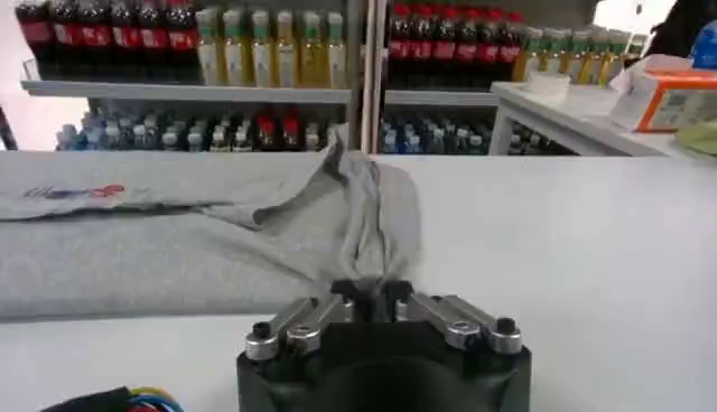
For this image, determine the depth of the point at x=553, y=86. Answer in cm. Roughly is fine. Answer in JSON.
Answer: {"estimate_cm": 81}
Which is closer: the point at x=635, y=100, the point at x=545, y=78? Answer in JSON.
Answer: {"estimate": "point at x=635, y=100"}
Measure the straight-line distance from the point at x=545, y=78 to the point at x=553, y=86. Answer in cm. Roughly is fine. Answer in JSON.
Answer: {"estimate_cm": 3}
